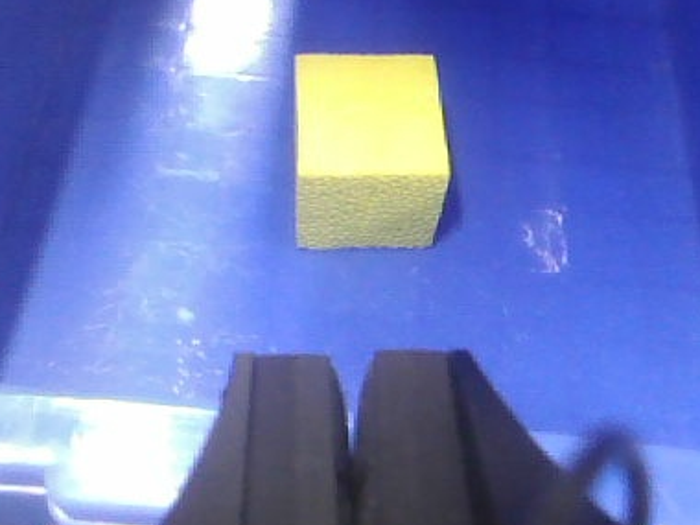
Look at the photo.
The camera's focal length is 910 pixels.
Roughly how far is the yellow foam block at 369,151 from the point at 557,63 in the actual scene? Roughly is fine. It comes to 15 centimeters.
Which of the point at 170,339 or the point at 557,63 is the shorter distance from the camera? The point at 170,339, by the look of it.
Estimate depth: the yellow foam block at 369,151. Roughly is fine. I'd estimate 34 centimeters.
